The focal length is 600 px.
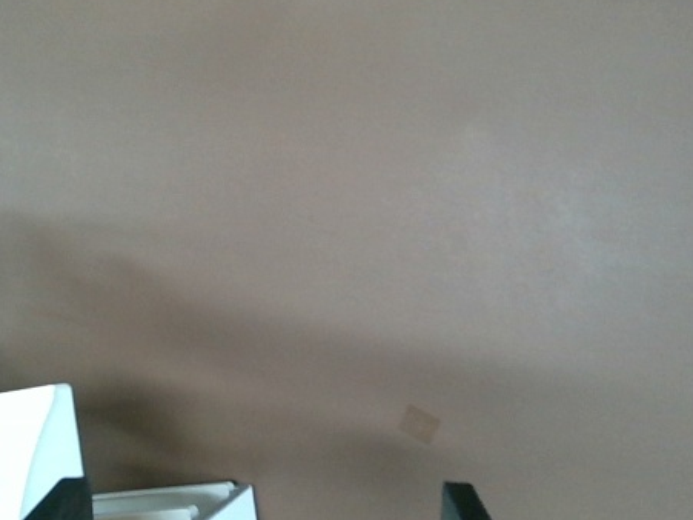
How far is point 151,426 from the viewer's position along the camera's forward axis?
0.555 meters

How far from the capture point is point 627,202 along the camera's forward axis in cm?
47.3

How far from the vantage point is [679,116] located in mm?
468

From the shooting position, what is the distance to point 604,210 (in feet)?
1.563

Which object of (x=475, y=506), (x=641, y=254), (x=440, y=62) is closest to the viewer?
(x=475, y=506)

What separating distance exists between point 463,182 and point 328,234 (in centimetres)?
12.2

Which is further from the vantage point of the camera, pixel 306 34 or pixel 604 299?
pixel 306 34

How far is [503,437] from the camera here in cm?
48.7

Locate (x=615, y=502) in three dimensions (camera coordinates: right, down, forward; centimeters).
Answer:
(20.9, 18.9, 46.8)

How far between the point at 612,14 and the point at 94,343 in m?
0.540

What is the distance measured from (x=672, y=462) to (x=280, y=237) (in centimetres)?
36.1

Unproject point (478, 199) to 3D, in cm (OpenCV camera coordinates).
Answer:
(10.8, -5.0, 49.7)

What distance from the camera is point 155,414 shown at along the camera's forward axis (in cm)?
55.5

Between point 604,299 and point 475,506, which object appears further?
point 604,299

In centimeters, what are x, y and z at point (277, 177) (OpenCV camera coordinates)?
(-6.3, -7.4, 53.5)

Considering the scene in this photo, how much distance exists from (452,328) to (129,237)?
0.315 m

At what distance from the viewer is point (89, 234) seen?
0.575m

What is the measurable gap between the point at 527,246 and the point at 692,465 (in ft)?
0.671

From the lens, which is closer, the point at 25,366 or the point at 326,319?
the point at 326,319

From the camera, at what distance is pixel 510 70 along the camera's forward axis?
19.49 inches

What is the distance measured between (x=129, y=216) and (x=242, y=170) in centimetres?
12.3

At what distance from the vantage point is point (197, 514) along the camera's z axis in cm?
45.7

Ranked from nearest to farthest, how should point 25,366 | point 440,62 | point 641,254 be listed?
1. point 641,254
2. point 440,62
3. point 25,366
